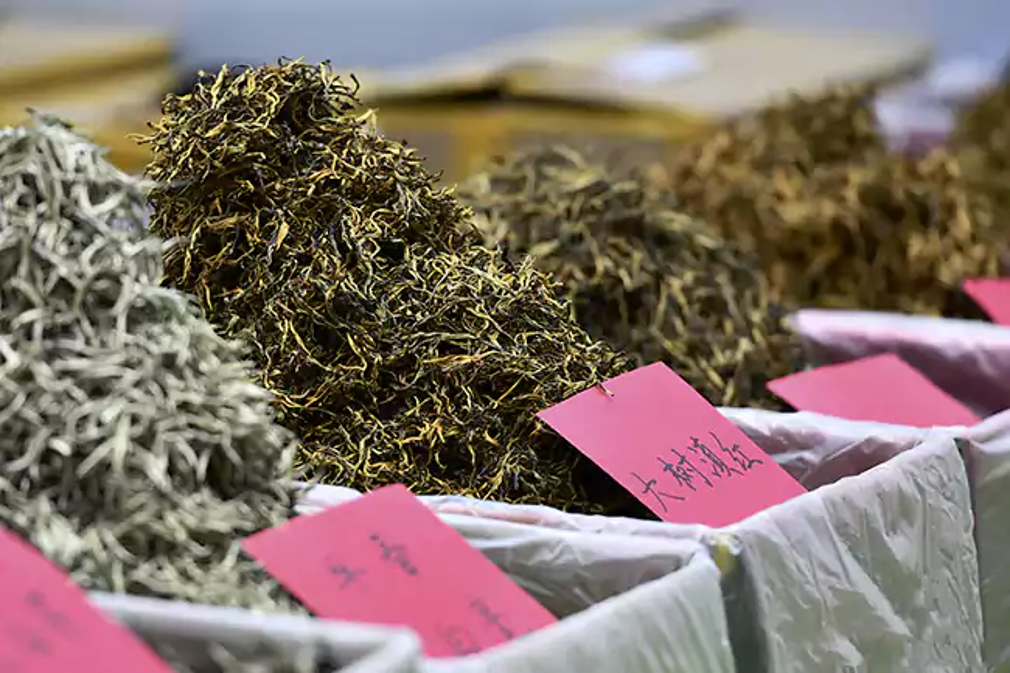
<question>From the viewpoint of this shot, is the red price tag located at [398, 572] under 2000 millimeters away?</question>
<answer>yes</answer>
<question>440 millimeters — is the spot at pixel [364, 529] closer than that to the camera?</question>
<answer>no</answer>
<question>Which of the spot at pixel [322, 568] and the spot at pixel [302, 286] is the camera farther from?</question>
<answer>the spot at pixel [302, 286]</answer>
